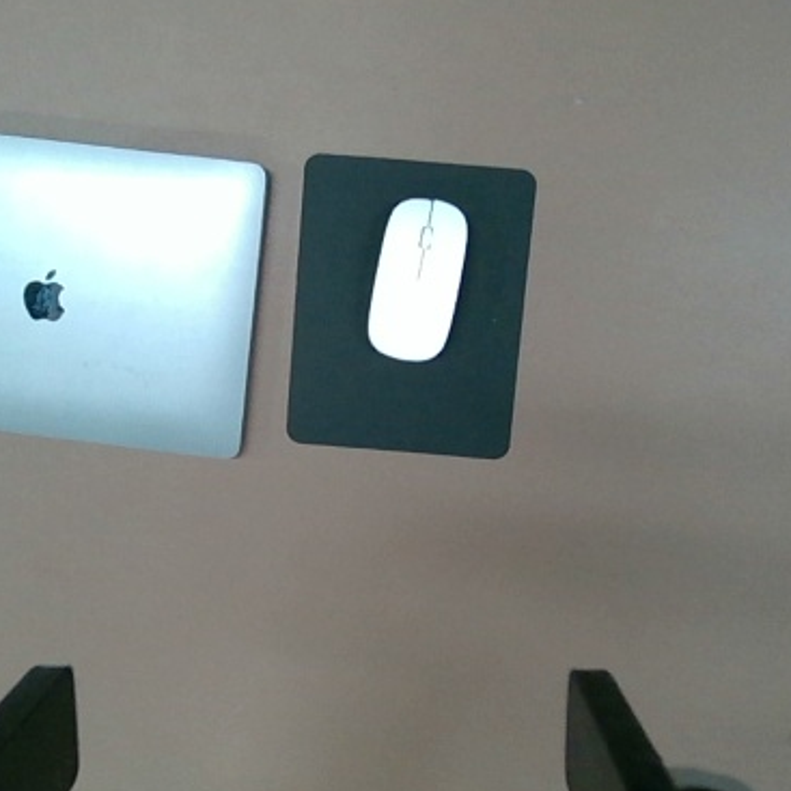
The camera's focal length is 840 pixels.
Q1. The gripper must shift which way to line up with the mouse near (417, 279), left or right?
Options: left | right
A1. right

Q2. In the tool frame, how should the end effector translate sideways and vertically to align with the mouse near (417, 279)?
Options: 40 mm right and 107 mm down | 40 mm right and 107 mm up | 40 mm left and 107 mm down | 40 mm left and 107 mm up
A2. 40 mm right and 107 mm up

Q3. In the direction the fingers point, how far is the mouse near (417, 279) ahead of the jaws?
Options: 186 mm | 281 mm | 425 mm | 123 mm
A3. 425 mm

